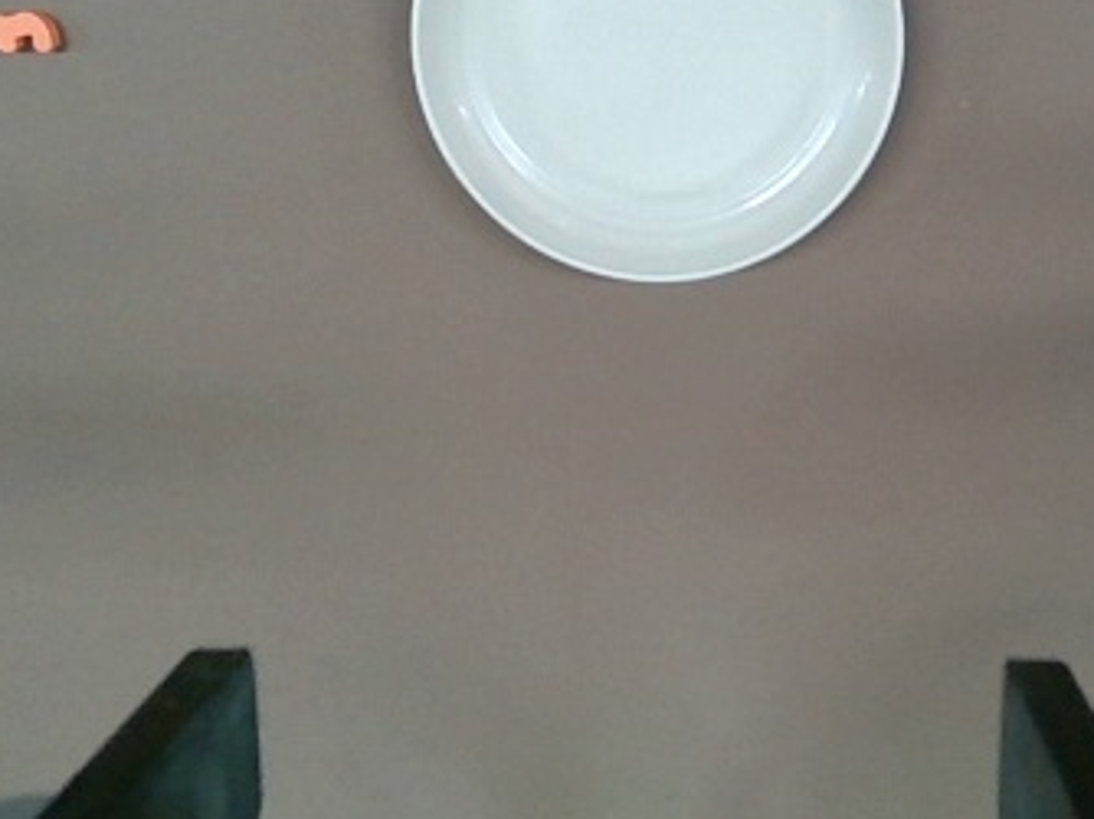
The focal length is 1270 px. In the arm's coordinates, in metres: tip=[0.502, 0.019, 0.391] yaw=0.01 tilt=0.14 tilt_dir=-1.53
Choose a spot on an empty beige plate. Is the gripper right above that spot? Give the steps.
Empty beige plate: pixel (660, 211)
Where the gripper would land: (686, 133)
Offset right in the picture ≈ -0.012 m
Offset up in the picture ≈ -0.034 m
Picture right, in the arm's axes = (cos(yaw), sin(yaw)) = (cos(0.01), sin(0.01)) = (1.000, 0.010)
Picture up, in the arm's axes = (-sin(yaw), cos(yaw)) = (-0.010, 1.000)
Move = offset right × picture right + offset up × picture up = -0.012 × (1.000, 0.010) + (-0.034) × (-0.010, 1.000) = (-0.012, -0.034) m
Target = tip + move = (0.502, 0.019) + (-0.012, -0.034) = (0.490, -0.015) m
Length of the move = √((-0.012)² + (-0.034)²) = 0.036 m
Lined up (within 0.02 m)? 0.036 ≥ 0.02, so no
